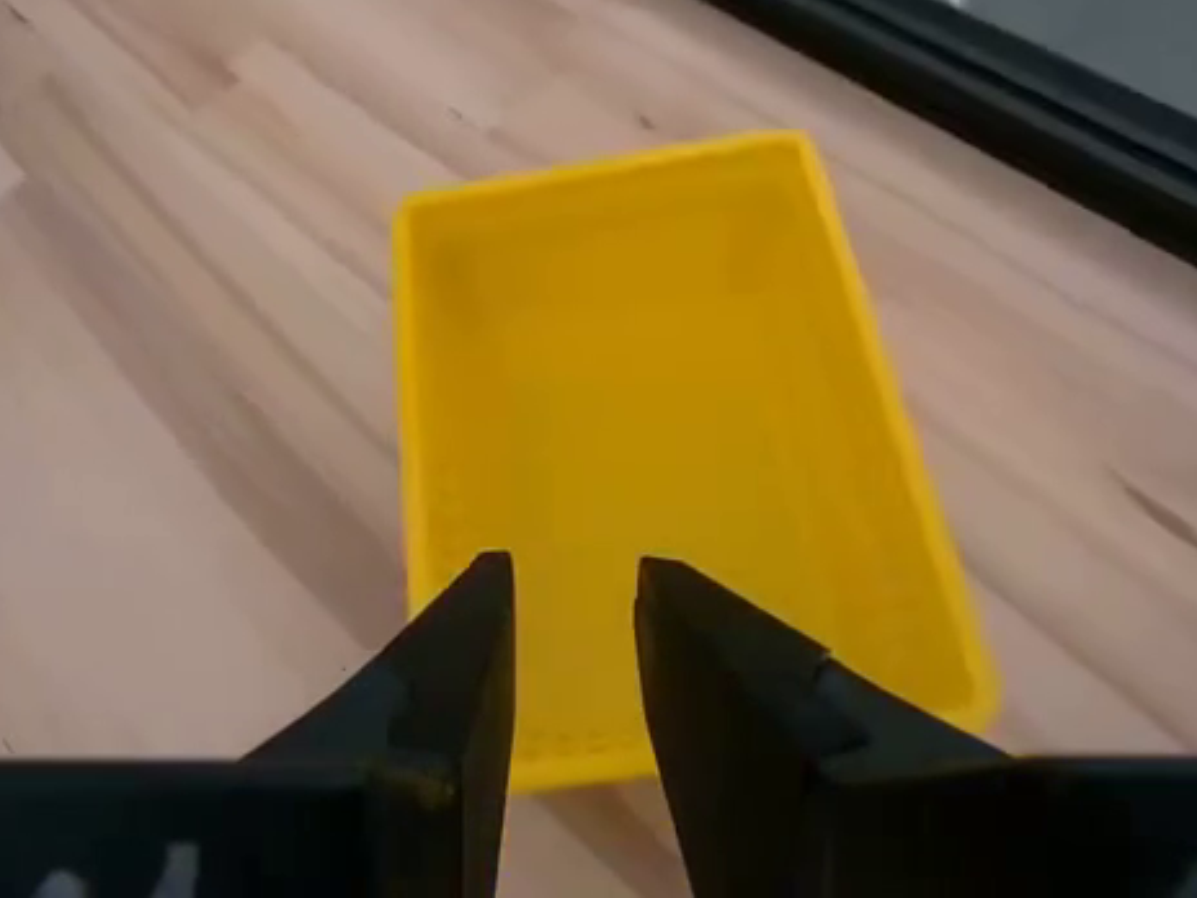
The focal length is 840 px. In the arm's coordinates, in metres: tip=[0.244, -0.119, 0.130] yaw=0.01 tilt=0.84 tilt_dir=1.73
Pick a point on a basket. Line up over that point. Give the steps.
Basket: at (653, 411)
Where the gripper would land: (623, 723)
Offset right in the picture ≈ 0.015 m
Offset up in the picture ≈ 0.092 m
Picture right, in the arm's axes = (cos(yaw), sin(yaw)) = (cos(0.01), sin(0.01)) = (1.000, 0.010)
Picture up, in the arm's axes = (-sin(yaw), cos(yaw)) = (-0.010, 1.000)
Move = offset right × picture right + offset up × picture up = 0.015 × (1.000, 0.010) + 0.092 × (-0.010, 1.000) = (0.014, 0.092) m
Target = tip + move = (0.244, -0.119) + (0.014, 0.092) = (0.258, -0.027) m
Distance to move = √(0.014² + 0.092²) = 0.093 m
Lined up before the move (within 0.02 m)? 0.093 ≥ 0.02, so no
